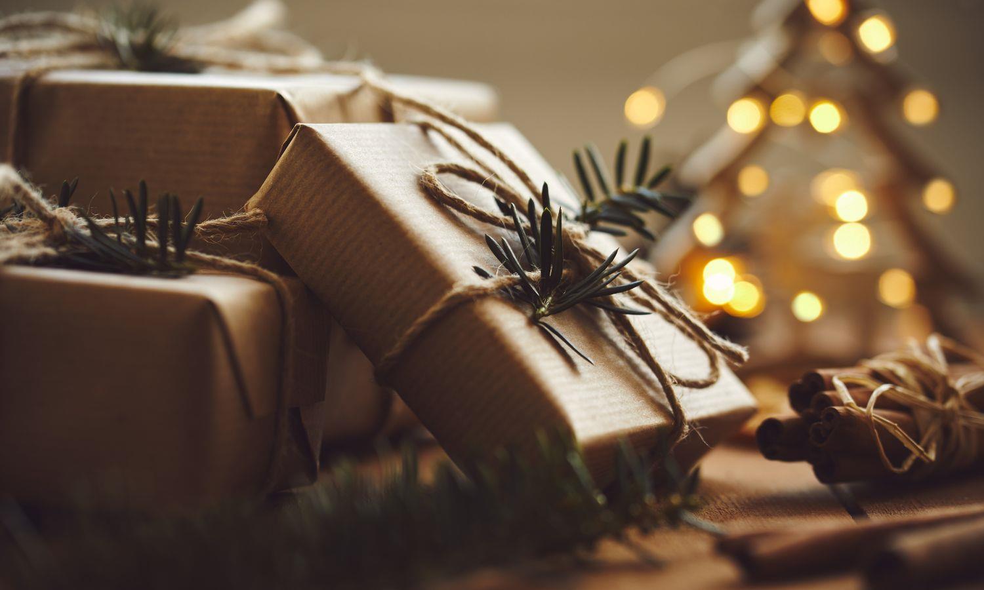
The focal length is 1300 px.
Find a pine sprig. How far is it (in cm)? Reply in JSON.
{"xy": [551, 269], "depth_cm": 41.3}
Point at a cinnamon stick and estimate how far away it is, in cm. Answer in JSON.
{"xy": [856, 444], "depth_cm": 42.6}
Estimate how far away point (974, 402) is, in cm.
46.4
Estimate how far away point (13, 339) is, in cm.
37.8
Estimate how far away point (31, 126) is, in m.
0.456
